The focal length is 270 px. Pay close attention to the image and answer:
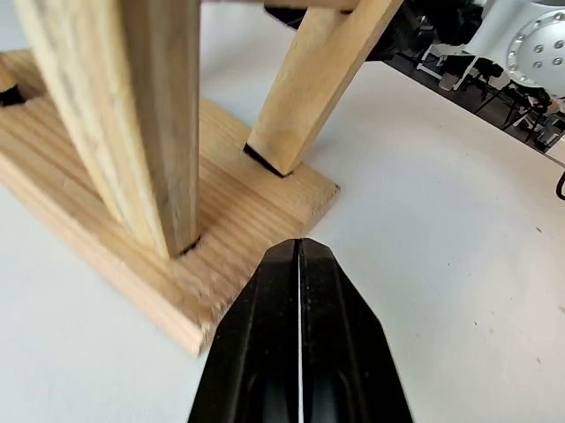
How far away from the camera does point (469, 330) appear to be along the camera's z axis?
0.552 feet

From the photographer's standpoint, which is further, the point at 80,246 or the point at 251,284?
the point at 80,246

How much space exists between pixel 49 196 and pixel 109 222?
0.030 m

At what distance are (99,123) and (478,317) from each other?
0.733 feet

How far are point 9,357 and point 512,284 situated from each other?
0.988 ft

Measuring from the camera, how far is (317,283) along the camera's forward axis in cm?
6.9

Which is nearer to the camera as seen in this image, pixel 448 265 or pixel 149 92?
pixel 149 92

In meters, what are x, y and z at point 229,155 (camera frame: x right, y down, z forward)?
(-0.044, -0.051, 0.188)

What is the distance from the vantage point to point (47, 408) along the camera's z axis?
3.63 inches

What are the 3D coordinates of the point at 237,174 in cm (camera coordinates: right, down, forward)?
(-3.6, -3.6, 17.7)

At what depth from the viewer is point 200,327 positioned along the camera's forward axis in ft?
0.351

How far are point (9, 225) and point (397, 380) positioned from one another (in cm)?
18.1

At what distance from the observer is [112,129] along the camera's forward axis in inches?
2.95

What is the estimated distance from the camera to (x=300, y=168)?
0.663 feet

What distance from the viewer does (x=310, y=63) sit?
0.146m

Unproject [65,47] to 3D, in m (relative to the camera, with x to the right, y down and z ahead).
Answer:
(-0.053, -0.042, 0.061)

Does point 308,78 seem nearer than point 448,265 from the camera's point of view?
Yes

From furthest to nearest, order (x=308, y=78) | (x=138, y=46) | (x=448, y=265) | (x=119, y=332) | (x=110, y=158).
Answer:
(x=448, y=265)
(x=308, y=78)
(x=119, y=332)
(x=110, y=158)
(x=138, y=46)

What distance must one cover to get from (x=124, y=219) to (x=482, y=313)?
0.720 ft

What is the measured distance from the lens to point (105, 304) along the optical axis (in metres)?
0.120

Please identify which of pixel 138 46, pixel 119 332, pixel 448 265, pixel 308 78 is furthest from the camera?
pixel 448 265

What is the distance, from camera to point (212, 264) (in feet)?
0.414
